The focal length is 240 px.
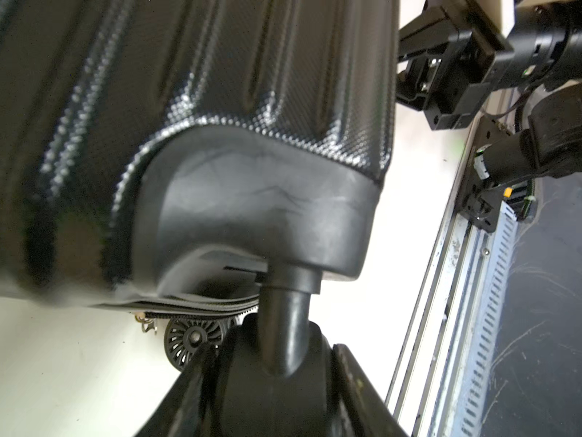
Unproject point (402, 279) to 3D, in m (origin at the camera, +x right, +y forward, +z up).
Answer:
(0.142, 0.329, -0.073)

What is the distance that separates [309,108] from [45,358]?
28.5 centimetres

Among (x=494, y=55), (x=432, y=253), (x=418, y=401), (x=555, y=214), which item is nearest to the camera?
(x=494, y=55)

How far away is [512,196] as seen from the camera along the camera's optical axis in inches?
16.58

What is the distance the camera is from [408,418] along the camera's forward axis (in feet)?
0.96

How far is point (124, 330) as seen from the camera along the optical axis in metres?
0.21

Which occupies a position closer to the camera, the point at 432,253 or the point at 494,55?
the point at 494,55

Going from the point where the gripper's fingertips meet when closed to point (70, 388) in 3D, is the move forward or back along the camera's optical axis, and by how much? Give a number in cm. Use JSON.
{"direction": "forward", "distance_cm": 9.7}

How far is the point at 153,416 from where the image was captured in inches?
2.33

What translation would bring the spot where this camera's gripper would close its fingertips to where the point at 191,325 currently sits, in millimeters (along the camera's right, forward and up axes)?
(-80, 113, -37)

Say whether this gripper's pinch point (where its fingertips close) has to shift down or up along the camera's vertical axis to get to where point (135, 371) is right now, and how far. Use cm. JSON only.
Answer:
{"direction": "down", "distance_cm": 7.9}

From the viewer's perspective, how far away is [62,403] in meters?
0.19

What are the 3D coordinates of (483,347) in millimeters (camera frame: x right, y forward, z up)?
(255, 349, -161)

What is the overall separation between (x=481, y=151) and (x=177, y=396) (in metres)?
0.51

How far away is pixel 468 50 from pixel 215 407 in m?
0.28

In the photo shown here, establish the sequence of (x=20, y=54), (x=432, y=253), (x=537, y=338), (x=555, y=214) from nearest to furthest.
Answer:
(x=20, y=54) → (x=432, y=253) → (x=537, y=338) → (x=555, y=214)

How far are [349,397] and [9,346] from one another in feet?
0.92

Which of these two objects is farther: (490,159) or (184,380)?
(490,159)

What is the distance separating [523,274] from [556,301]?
70 millimetres

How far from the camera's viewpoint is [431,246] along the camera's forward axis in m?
0.36

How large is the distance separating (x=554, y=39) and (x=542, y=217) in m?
0.35

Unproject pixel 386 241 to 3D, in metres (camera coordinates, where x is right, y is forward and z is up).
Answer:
(0.124, 0.333, -0.028)

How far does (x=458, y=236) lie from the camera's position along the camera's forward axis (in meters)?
0.38

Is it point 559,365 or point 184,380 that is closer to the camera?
point 184,380

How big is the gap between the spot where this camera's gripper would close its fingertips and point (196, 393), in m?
0.03

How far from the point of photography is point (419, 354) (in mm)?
315

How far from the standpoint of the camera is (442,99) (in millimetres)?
236
